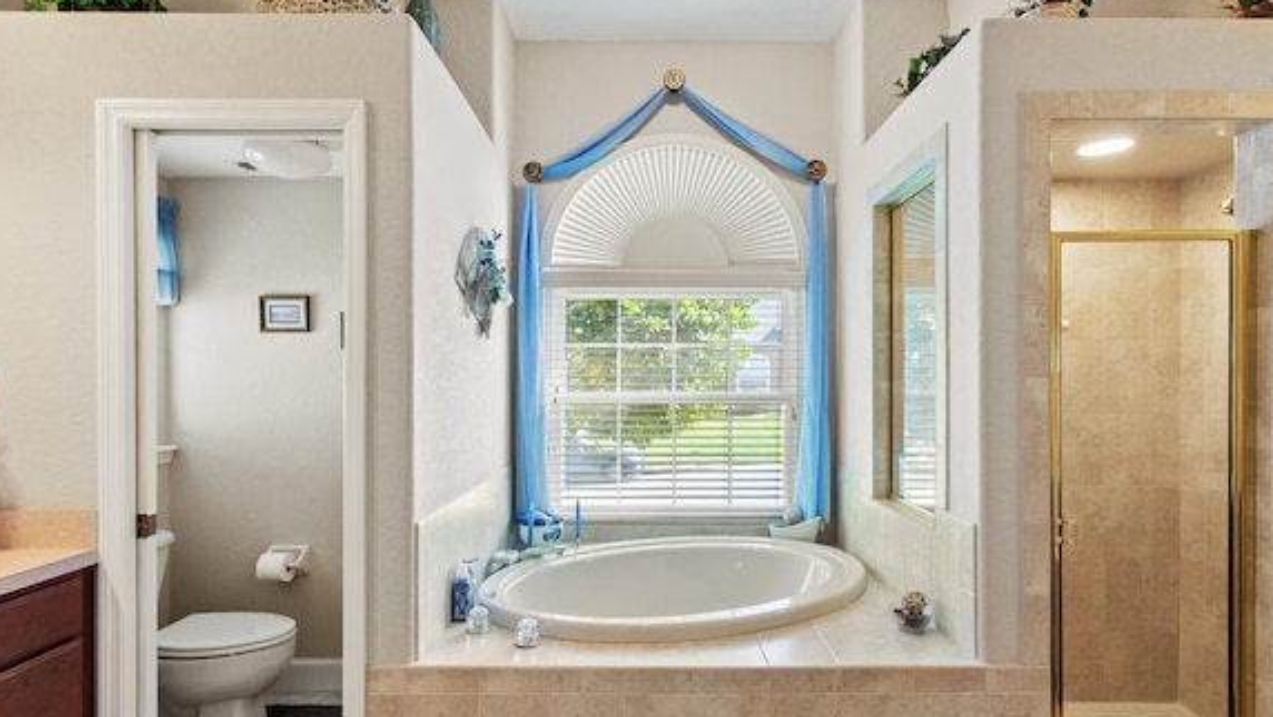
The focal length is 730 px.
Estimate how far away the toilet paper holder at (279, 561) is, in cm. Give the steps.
Edge pixels: (255, 564), (306, 564)
Real span ≈ 21.9 cm
Apparent span = 306 - 255 = 51 px
Distance from the camera = focal length · real span / apparent span = 730 · 21.9 / 51 = 313.5 cm
